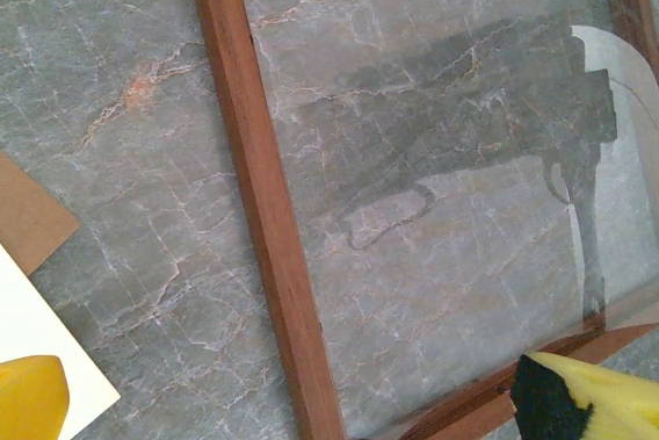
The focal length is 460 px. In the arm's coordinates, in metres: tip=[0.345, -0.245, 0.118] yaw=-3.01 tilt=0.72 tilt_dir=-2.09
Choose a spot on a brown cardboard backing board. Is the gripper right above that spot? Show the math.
Brown cardboard backing board: pixel (26, 218)
Where the gripper would land: (171, 317)
Offset right in the image ≈ -0.053 m
Offset up in the image ≈ 0.039 m
Image right, in the arm's axes = (cos(yaw), sin(yaw)) = (cos(-3.01), sin(-3.01)) = (-0.991, -0.131)
Image up, in the arm's axes = (-sin(yaw), cos(yaw)) = (0.131, -0.991)
Move = offset right × image right + offset up × image up = -0.053 × (-0.991, -0.131) + 0.039 × (0.131, -0.991) = (0.058, -0.032) m
New position = tip + move = (0.345, -0.245) + (0.058, -0.032) = (0.403, -0.277) m
Distance to move = √(0.058² + (-0.032)²) = 0.066 m
Lined up (within 0.02 m)? 0.066 ≥ 0.02, so no
